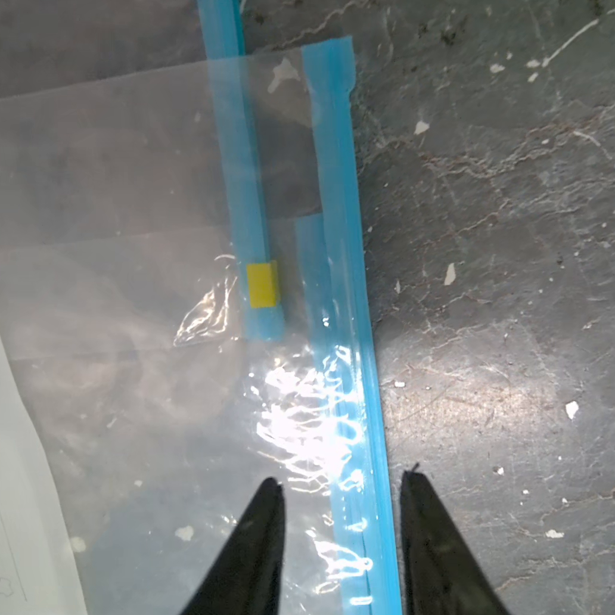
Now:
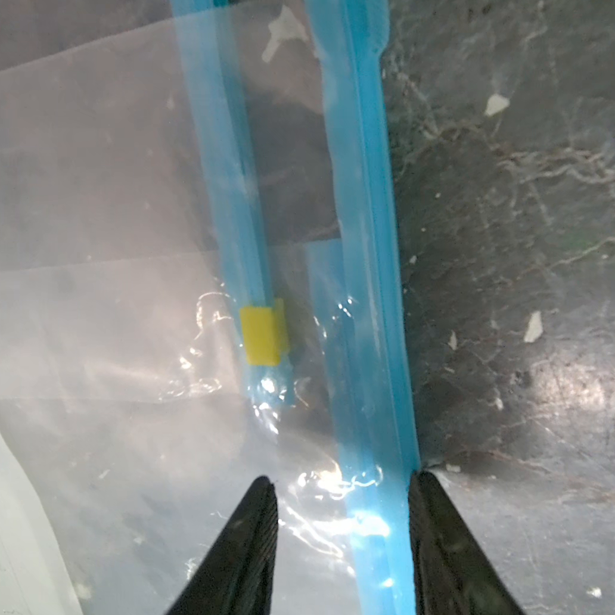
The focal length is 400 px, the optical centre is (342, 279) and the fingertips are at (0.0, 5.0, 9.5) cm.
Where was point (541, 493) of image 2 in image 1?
[460, 397]
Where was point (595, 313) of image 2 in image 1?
[486, 262]
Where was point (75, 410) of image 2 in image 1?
[92, 364]
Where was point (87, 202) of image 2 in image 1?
[122, 188]
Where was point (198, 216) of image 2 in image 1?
[212, 200]
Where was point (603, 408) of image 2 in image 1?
[495, 329]
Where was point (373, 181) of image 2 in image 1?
[345, 173]
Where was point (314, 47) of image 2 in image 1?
[305, 85]
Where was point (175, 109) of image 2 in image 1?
[201, 122]
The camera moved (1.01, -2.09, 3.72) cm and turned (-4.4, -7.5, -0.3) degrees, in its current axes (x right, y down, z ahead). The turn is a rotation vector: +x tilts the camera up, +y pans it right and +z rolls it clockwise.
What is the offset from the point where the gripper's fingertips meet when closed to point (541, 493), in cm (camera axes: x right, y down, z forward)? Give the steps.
Same point in image 1: (460, 397)
Lens distortion: small
With the camera's turn undone = (460, 397) rotated by (4.4, 7.5, 0.3) degrees = (516, 370)
Disparity in y = 370 - 493 = -123 px
Pixels from centre = 370 - 279 = 91 px
Depth = (focal length * move down - pixels from centre * move ahead) / disparity = (400 * (-2.09) - 91 * 3.72) / (-123) = (-836 - 338.52) / (-123) = -1174.52 / (-123) = 9.5 cm
Right of the camera ≈ 4.8 cm
Down from the camera ≈ 4.8 cm
From the fingertips = (right, down, depth) - fingertips = (4.8, 4.8, 9.5) - (0.0, 5.0, 9.5) = (4.8, -0.2, 0.0) cm
Between the fingers? maybe
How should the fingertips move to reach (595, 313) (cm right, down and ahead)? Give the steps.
Same point in image 1: (486, 262)
Lens distortion: small
With the camera's turn undone = (486, 262) rotated by (4.4, 7.5, 0.3) degrees = (550, 230)
Disparity in y = 230 - 313 = -83 px
Pixels from centre = 230 - 279 = -49 px
Depth = (focal length * move down - pixels from centre * move ahead) / disparity = (400 * (-2.09) - (-49) * 3.72) / (-83) = (-836 - (-182.28)) / (-83) = -653.72 / (-83) = 7.9 cm
Right of the camera = (x - centre x) * depth / focal length = (595 - 342) * 7.9 / 400 = 5.0 cm
Down from the camera = (y - centre y) * depth / focal length = (313 - 279) * 7.9 / 400 = 0.7 cm
From the fingertips = (right, down, depth) - fingertips = (5.0, 0.7, 7.9) - (0.0, 5.0, 9.5) = (5.0, -4.3, -1.6) cm
Between the fingers? no
